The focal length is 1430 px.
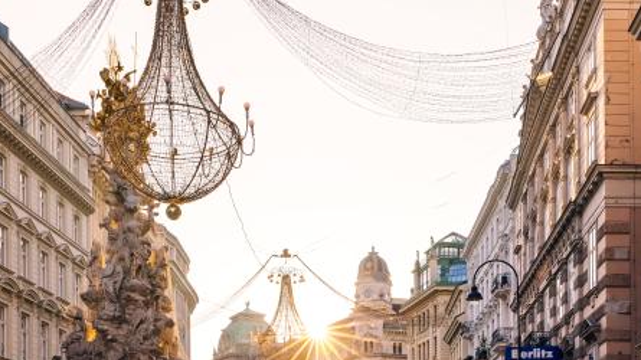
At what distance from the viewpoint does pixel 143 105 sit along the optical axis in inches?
1454

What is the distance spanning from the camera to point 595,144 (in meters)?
45.7

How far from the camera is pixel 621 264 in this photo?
43057 mm

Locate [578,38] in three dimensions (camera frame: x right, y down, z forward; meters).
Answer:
(8.87, -4.88, 49.20)

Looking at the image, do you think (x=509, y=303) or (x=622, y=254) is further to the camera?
(x=509, y=303)

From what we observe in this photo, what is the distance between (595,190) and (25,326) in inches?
1522

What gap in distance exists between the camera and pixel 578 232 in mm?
50096

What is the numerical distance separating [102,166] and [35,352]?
118ft

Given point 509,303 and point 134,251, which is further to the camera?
point 509,303

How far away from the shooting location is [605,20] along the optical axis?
43.3 meters

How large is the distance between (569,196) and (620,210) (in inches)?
419

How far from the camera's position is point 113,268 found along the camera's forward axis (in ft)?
134

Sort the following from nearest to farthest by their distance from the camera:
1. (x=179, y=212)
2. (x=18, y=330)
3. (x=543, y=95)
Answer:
(x=179, y=212), (x=543, y=95), (x=18, y=330)

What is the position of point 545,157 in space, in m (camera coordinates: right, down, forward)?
(9.91, -0.98, 63.01)

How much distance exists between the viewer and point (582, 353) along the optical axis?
48.5 metres

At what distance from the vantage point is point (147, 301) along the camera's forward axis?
40781 millimetres

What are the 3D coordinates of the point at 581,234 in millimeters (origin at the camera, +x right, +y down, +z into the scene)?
(8963, 1858, 49096)

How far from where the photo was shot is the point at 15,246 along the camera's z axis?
72007 millimetres

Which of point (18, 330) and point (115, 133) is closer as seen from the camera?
point (115, 133)

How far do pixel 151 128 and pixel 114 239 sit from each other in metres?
5.45

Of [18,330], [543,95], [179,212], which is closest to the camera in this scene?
[179,212]

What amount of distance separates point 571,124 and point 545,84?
5282 mm

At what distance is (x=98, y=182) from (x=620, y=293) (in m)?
16.6
